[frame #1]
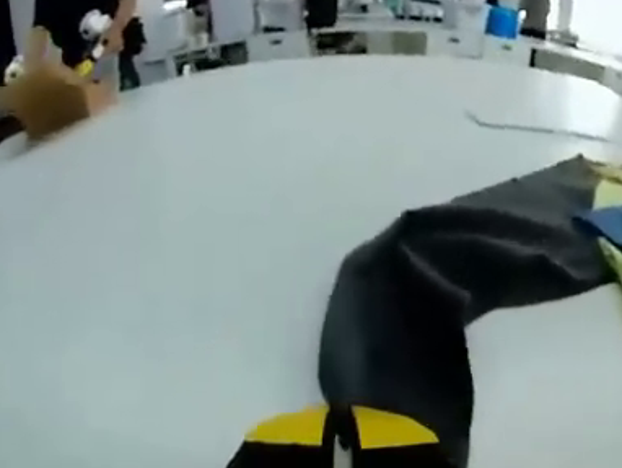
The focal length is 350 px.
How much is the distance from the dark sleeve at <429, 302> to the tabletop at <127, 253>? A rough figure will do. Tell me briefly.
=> Just about 26 centimetres.
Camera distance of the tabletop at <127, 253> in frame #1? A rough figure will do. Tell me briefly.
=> It's 28 centimetres away.
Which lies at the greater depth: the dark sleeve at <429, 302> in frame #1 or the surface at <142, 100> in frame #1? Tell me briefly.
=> The surface at <142, 100> in frame #1, by depth.
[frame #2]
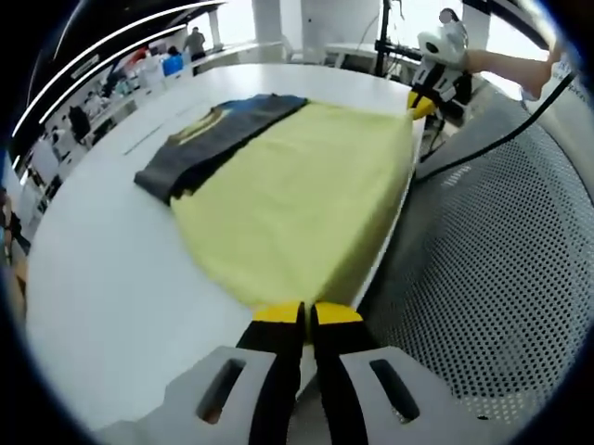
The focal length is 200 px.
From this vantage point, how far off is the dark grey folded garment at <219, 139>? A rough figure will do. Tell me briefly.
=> 27 centimetres, roughly.
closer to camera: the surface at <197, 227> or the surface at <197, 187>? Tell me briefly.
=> Should be the surface at <197, 227>.
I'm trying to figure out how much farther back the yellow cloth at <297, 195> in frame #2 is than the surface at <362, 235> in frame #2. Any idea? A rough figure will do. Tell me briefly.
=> My estimate is 4 centimetres.
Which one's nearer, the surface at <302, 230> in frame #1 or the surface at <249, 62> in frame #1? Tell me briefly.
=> The closer one is the surface at <302, 230> in frame #1.
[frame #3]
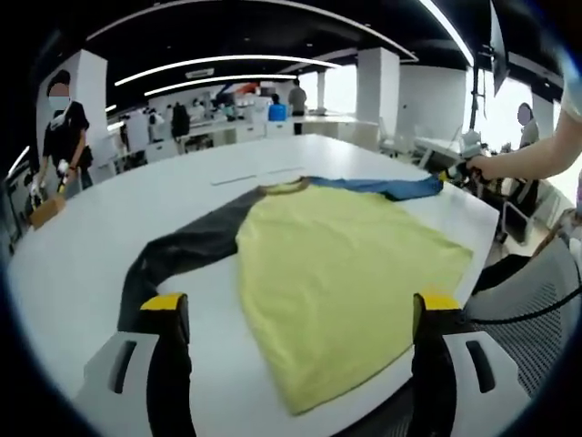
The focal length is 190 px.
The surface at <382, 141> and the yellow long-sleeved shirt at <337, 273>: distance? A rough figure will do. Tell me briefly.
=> Straight line: 368 centimetres.
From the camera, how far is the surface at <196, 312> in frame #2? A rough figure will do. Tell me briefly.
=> The camera is 14 centimetres from the surface at <196, 312> in frame #2.
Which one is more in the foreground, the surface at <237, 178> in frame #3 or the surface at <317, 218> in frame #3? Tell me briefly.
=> Pretty sure it's the surface at <317, 218> in frame #3.
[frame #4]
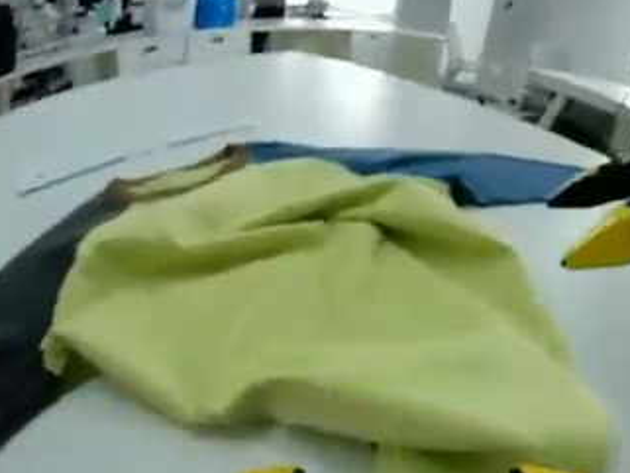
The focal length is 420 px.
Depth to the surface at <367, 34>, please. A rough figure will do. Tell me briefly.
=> It's 280 centimetres away.
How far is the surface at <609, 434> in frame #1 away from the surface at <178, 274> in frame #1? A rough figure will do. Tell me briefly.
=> Around 31 centimetres, point to point.
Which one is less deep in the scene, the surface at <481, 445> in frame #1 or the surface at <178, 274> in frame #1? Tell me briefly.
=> It's the surface at <481, 445> in frame #1.
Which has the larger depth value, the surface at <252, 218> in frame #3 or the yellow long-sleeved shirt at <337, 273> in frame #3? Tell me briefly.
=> The surface at <252, 218> in frame #3 lies farther out.
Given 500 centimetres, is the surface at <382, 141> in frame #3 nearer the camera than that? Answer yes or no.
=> yes
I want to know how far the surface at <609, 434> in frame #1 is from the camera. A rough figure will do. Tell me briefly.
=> Somewhere near 11 centimetres.
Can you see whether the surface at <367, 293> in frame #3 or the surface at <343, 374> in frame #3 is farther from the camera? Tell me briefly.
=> The surface at <367, 293> in frame #3 is the more distant one.
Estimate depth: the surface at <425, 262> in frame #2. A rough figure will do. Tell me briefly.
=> That's 13 centimetres.
